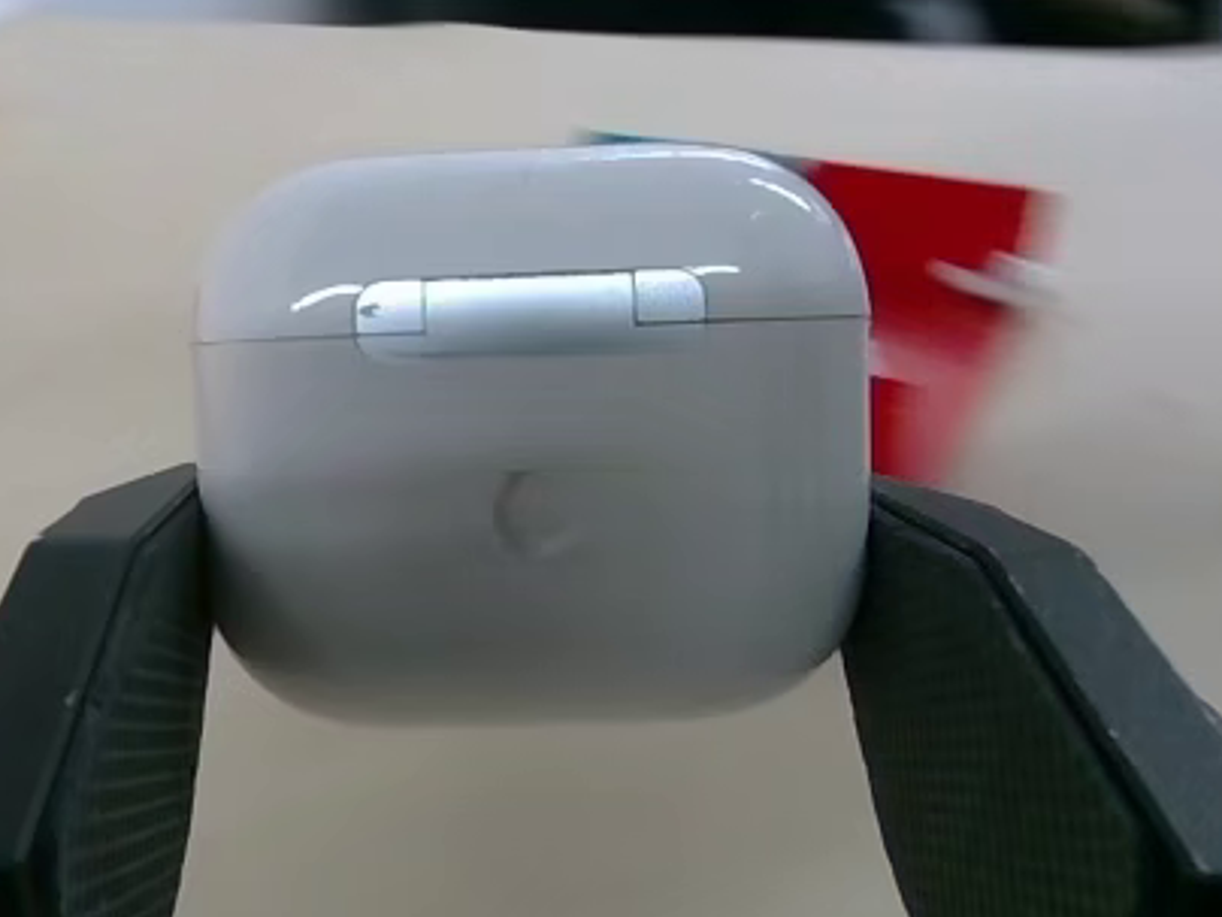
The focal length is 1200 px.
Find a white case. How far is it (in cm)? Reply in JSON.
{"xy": [536, 404], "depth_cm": 8.5}
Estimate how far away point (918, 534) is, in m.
0.085
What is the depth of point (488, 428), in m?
0.086
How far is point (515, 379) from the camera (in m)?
0.086
